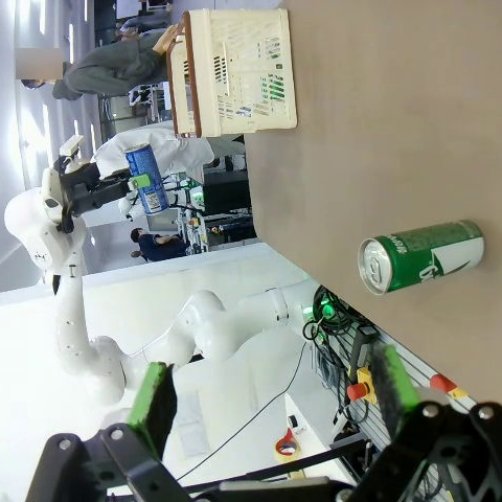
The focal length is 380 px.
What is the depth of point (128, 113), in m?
7.033
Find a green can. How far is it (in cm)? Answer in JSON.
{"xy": [423, 255], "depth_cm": 32.0}
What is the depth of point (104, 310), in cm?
186.6
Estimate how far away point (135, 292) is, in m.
1.902
